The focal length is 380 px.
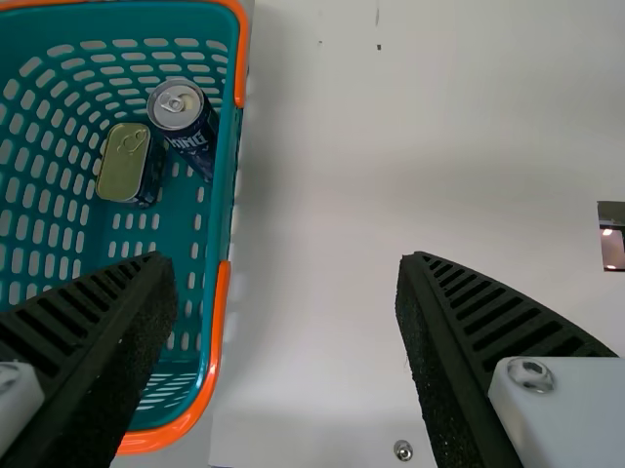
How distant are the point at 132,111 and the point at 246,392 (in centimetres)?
38.7

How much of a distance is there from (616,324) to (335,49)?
34.4 centimetres

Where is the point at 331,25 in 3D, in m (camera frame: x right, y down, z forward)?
(0.019, -0.204, 0.380)

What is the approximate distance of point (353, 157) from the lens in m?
0.347

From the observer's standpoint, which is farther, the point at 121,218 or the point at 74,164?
the point at 121,218

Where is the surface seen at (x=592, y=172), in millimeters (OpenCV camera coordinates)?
(245, -49, 330)

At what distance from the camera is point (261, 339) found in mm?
315

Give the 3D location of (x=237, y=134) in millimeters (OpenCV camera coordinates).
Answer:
(-65, -81, 330)

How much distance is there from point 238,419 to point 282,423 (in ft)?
0.116

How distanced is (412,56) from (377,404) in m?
0.317

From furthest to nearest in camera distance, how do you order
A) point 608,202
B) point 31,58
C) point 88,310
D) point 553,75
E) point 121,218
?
point 121,218, point 31,58, point 553,75, point 608,202, point 88,310

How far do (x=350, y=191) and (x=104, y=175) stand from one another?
0.310 metres

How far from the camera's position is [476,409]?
0.067 metres

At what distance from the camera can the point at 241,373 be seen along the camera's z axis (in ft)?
1.016

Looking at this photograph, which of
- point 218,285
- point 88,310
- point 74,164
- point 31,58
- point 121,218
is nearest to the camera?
point 88,310

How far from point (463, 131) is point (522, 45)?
0.110 m

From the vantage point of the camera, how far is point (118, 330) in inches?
3.26

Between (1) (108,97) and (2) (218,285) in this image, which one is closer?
(2) (218,285)

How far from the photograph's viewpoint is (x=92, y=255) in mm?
470

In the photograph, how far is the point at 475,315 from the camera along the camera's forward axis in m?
0.087

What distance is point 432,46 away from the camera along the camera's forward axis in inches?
14.50

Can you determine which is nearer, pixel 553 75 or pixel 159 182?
pixel 553 75

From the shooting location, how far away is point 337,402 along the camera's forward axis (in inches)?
11.82
